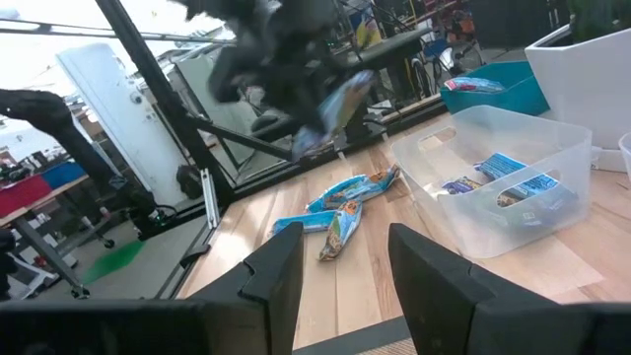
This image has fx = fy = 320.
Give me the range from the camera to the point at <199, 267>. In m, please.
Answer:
0.560 m, roughly.
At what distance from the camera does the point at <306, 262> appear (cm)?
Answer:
Roughly 43.4 cm.
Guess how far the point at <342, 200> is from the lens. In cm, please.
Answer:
The depth is 50.5 cm.
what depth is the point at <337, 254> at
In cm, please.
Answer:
Close to 41.6 cm.
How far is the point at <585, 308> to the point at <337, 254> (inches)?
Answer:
About 15.3 in, straight-line.
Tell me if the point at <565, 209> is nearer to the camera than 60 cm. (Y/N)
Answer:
Y
